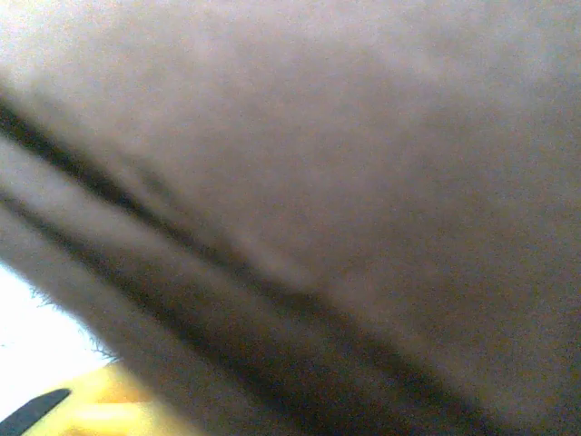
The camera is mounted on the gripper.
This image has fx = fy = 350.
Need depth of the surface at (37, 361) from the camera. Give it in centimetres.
Around 16.0cm.

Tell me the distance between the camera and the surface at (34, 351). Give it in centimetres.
About 16.2cm from the camera.

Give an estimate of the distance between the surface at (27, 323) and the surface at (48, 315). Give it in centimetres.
1.0cm or so.

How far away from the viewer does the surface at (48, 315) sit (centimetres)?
Somewhere near 17.0cm.

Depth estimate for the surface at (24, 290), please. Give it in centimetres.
About 17.6cm from the camera.

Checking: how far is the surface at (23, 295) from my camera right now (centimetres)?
Close to 17.5cm.

